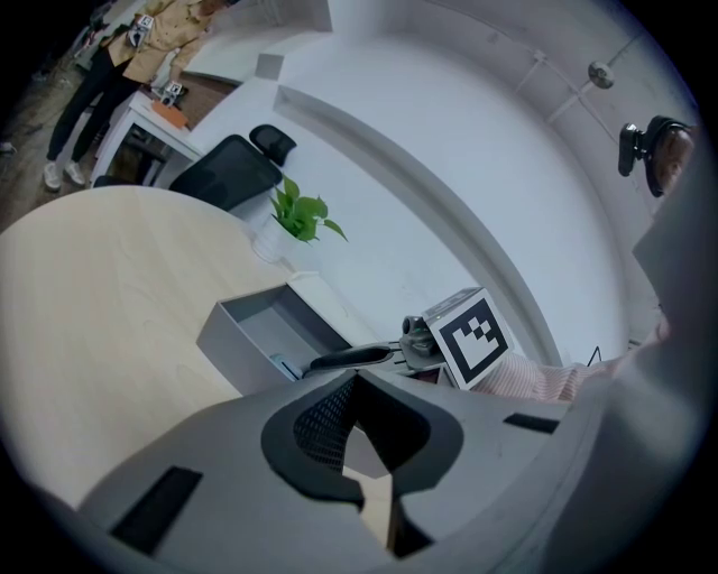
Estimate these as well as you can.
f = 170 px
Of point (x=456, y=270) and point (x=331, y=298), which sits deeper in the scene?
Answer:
point (x=456, y=270)
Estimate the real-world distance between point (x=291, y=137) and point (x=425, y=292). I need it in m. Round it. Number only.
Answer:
1.33
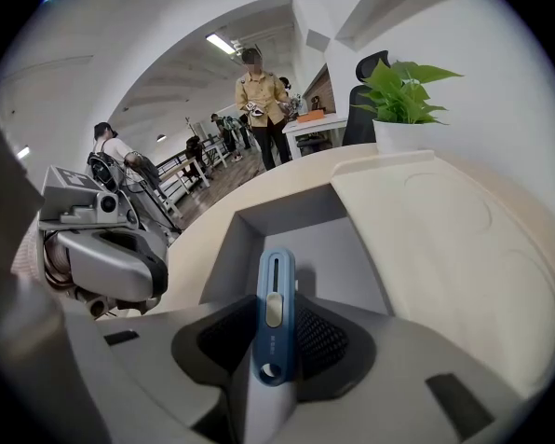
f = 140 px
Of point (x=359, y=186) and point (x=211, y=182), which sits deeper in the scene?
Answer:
point (x=211, y=182)
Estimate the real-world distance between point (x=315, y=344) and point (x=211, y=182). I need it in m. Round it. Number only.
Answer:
3.83
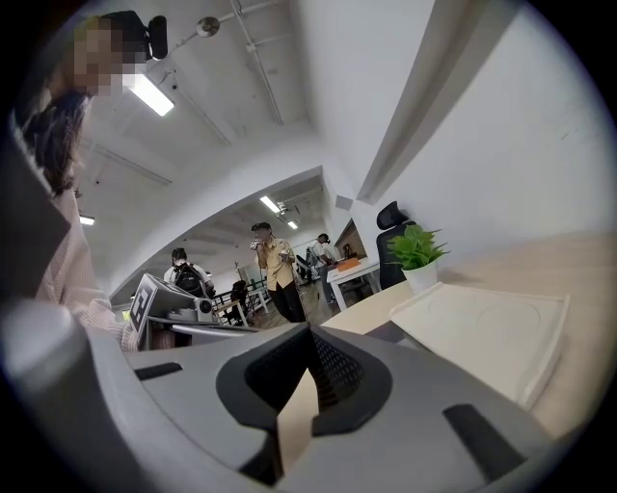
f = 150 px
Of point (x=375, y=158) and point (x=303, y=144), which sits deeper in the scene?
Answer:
point (x=303, y=144)
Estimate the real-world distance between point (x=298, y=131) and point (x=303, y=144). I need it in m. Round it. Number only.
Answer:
0.31
